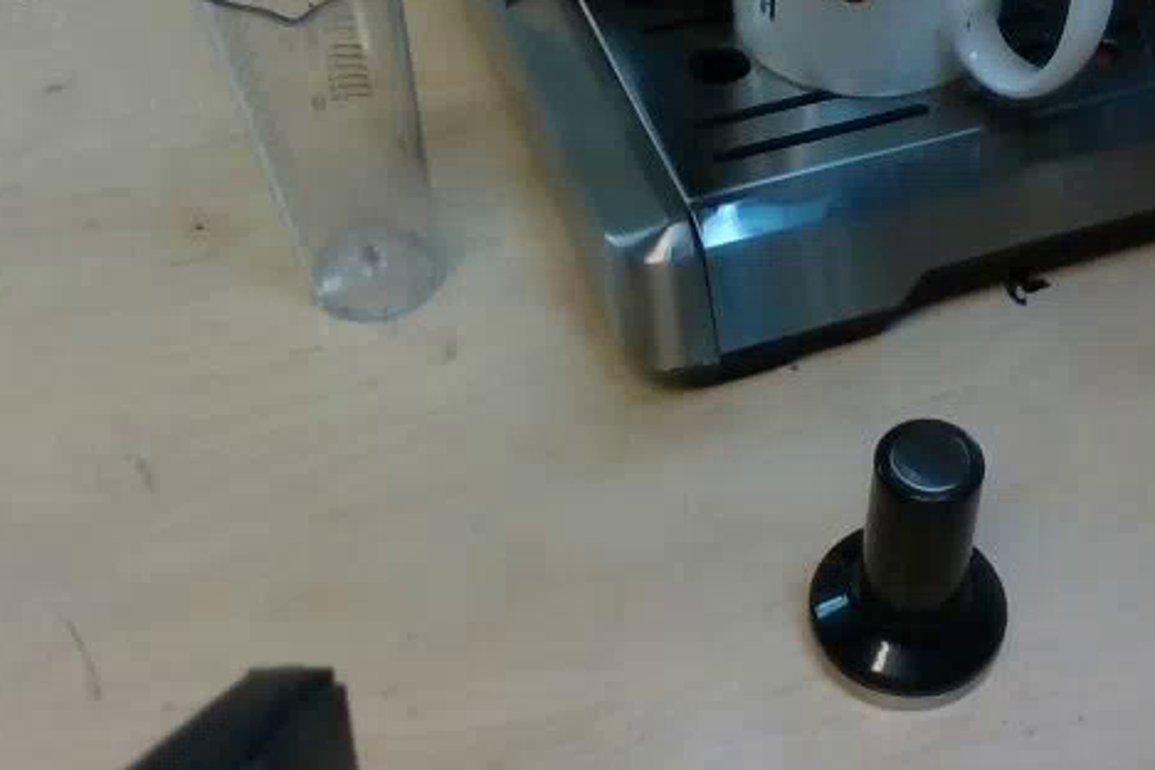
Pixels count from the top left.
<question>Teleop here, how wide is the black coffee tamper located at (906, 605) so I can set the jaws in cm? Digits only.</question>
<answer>4.1</answer>
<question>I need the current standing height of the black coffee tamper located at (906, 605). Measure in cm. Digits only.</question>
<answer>7.0</answer>
